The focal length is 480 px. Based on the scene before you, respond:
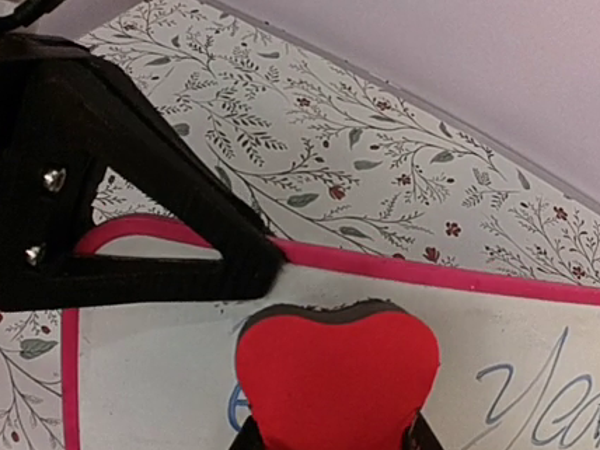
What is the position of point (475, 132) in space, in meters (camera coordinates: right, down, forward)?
(0.209, -0.109, 0.533)

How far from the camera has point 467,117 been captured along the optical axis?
0.54 m

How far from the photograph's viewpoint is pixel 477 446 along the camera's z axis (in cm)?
16.1

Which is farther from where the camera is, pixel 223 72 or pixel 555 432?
pixel 223 72

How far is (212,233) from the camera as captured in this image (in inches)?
4.71

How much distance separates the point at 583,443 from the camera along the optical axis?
0.533 ft

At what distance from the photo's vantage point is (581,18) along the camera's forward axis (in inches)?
15.18

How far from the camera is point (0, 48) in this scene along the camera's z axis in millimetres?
87

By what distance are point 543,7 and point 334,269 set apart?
0.42 metres

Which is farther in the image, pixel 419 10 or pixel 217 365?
pixel 419 10

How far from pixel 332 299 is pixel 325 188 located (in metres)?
0.32

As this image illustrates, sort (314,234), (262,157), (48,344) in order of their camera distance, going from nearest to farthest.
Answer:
(48,344) < (314,234) < (262,157)

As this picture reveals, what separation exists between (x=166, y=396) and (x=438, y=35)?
487mm

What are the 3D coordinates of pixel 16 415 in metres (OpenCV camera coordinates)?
(-0.209, 0.142, 0.291)

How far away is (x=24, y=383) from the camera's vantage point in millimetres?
306

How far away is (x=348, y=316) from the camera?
0.09m

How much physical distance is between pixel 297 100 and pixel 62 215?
1.405 ft

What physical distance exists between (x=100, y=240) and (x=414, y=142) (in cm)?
42.6

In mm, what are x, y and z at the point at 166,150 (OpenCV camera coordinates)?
(-33, -18, 115)

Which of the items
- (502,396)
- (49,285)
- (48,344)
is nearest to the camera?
(49,285)

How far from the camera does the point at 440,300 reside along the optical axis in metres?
0.14

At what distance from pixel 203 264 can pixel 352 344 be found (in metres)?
0.06
